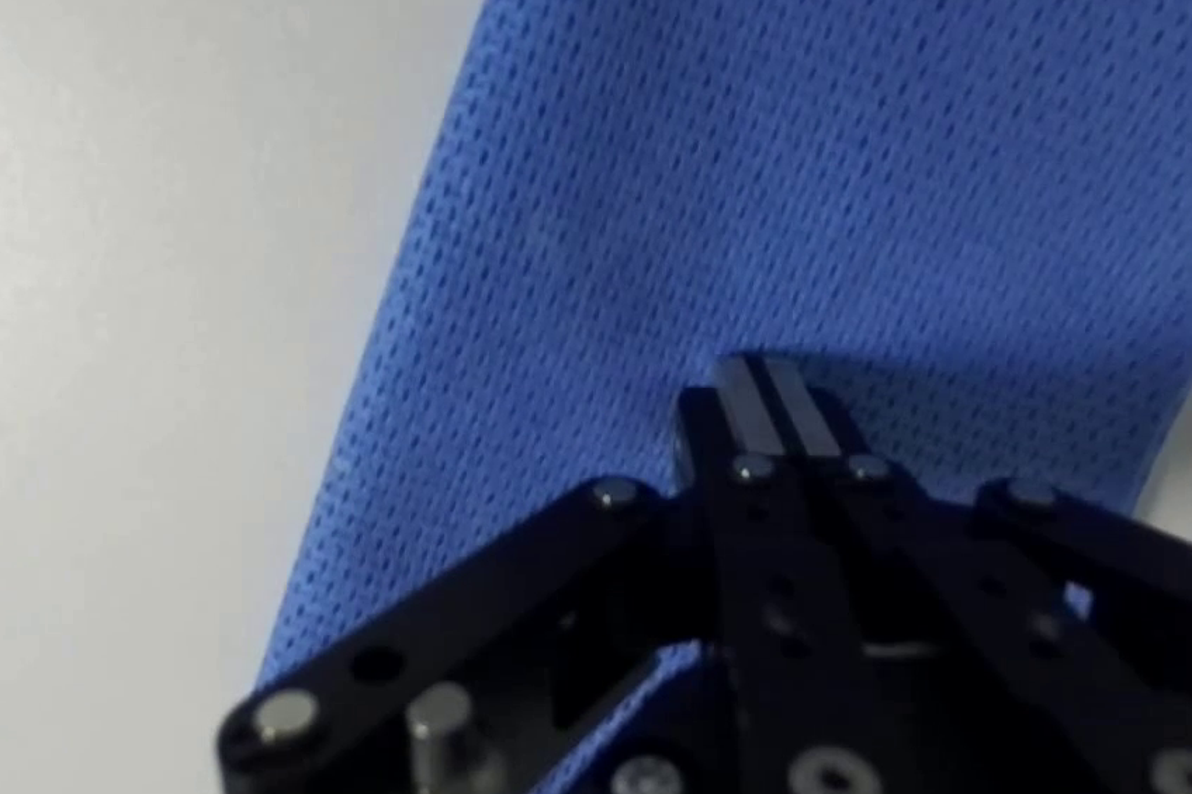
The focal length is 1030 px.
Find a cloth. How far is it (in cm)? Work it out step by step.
Position in the image: (876, 128)
Opposite edges: (428, 162), (1174, 415)
Span in pixels = √((1174 - 428)² + (415 - 162)²) = 788 px
True span ≈ 13.4 cm
Distance = focal length × true span / span in pixels = 1030 × 13.4 / 788 = 17.5 cm
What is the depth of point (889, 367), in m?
0.17
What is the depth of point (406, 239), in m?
0.17
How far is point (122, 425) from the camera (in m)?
0.18
